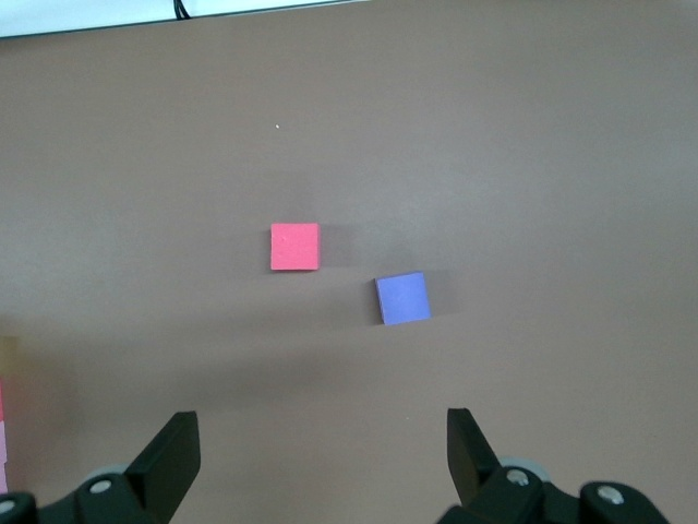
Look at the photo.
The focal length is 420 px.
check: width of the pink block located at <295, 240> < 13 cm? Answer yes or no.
yes
